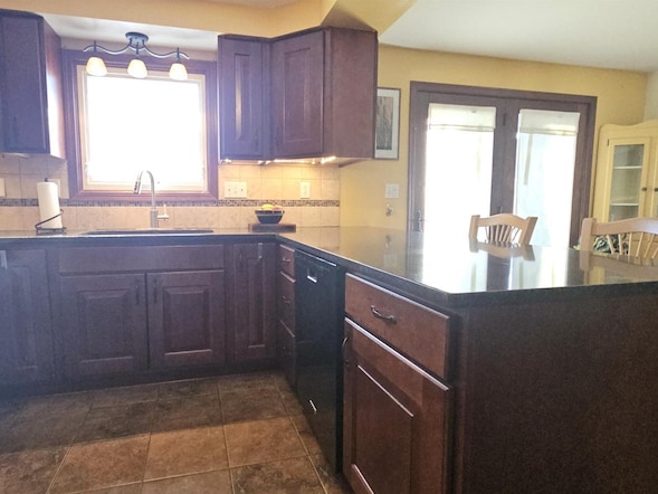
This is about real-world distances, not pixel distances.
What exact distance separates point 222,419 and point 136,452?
389 millimetres

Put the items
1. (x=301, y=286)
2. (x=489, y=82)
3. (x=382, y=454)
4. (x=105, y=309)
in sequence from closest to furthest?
(x=382, y=454)
(x=301, y=286)
(x=105, y=309)
(x=489, y=82)

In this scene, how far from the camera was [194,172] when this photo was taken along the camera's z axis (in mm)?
2920

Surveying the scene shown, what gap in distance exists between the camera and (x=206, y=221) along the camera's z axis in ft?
9.56

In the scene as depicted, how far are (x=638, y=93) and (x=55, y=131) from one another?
4645mm

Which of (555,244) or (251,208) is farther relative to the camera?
(555,244)

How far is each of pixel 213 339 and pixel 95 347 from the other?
2.00 feet

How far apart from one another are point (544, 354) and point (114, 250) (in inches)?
82.1

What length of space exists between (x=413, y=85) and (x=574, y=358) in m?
2.84

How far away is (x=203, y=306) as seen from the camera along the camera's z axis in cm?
241

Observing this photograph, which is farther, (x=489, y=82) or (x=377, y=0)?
(x=489, y=82)

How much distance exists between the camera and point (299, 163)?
302 cm

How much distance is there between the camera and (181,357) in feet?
7.84

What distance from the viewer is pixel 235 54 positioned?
2.60 meters

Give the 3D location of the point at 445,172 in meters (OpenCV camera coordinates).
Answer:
(0.96, -0.61, 3.50)

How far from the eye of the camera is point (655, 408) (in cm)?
100

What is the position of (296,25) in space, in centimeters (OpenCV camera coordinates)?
(-20, -135, 258)

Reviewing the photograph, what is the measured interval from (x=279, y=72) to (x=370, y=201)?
116 centimetres

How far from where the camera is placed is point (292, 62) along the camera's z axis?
8.56ft

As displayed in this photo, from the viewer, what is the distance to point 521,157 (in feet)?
11.9

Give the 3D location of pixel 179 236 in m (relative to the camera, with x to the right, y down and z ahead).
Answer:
(-0.82, -0.06, 2.32)

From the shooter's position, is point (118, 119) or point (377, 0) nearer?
point (377, 0)

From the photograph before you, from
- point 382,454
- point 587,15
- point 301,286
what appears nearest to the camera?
point 382,454
